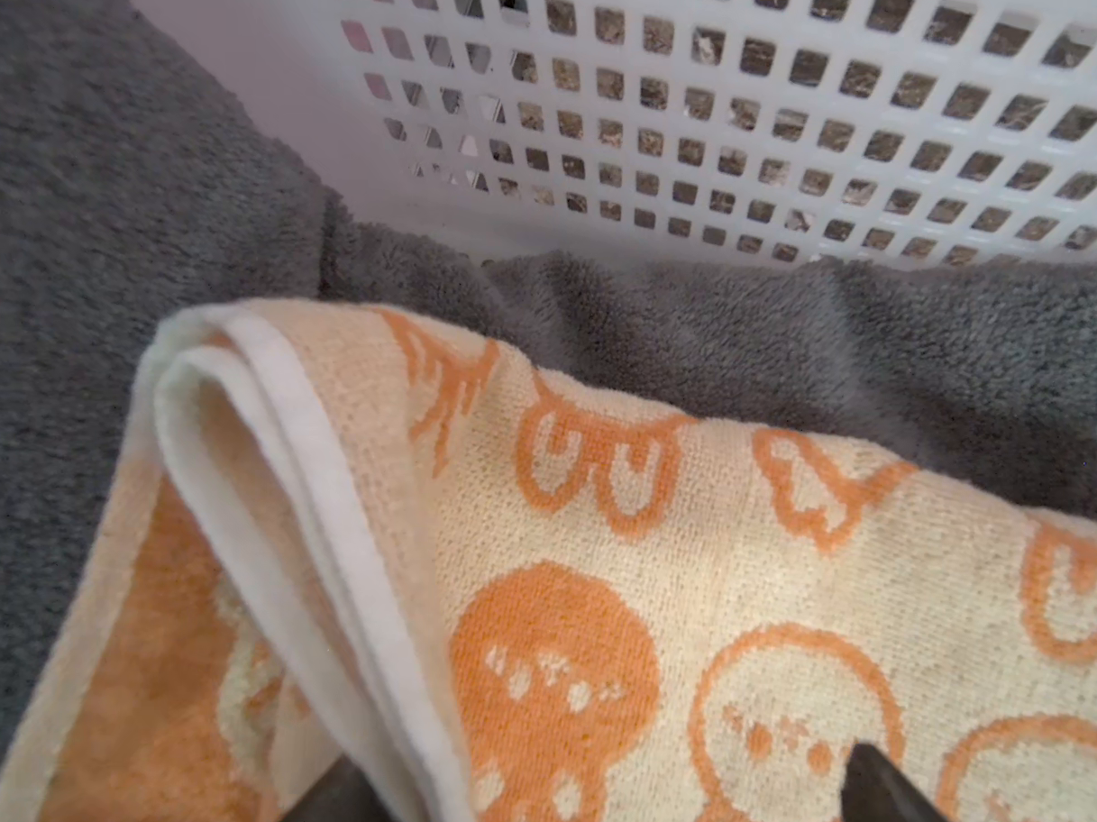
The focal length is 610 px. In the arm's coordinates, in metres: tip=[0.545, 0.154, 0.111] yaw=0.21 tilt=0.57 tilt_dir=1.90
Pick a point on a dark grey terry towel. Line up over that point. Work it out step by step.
Dark grey terry towel: pixel (26, 187)
Where the gripper would land: (614, 696)
Gap right in the image ≈ -0.081 m
Gap up in the image ≈ 0.083 m
Image right, in the arm's axes = (cos(yaw), sin(yaw)) = (cos(0.21), sin(0.21)) = (0.978, 0.208)
Image up, in the arm's axes = (-sin(yaw), cos(yaw)) = (-0.208, 0.978)
Move = gap right × image right + gap up × image up = -0.081 × (0.978, 0.208) + 0.083 × (-0.208, 0.978) = (-0.096, 0.064) m
Goal = tip + move = (0.545, 0.154) + (-0.096, 0.064) = (0.449, 0.218) m
Length of the move = √((-0.096)² + 0.064²) = 0.115 m
Lined up before moving (within 0.02 m)? 0.115 ≥ 0.02, so no
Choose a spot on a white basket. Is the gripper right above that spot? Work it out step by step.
White basket: pixel (507, 93)
Where the gripper would land: (614, 696)
Gap right in the image ≈ -0.025 m
Gap up in the image ≈ 0.131 m
Image right, in the arm's axes = (cos(yaw), sin(yaw)) = (cos(0.21), sin(0.21)) = (0.978, 0.208)
Image up, in the arm's axes = (-sin(yaw), cos(yaw)) = (-0.208, 0.978)
Move = gap right × image right + gap up × image up = -0.025 × (0.978, 0.208) + 0.131 × (-0.208, 0.978) = (-0.052, 0.123) m
Goal = tip + move = (0.545, 0.154) + (-0.052, 0.123) = (0.493, 0.277) m
Length of the move = √((-0.052)² + 0.123²) = 0.134 m
Lined up (within 0.02 m)? 0.134 ≥ 0.02, so no
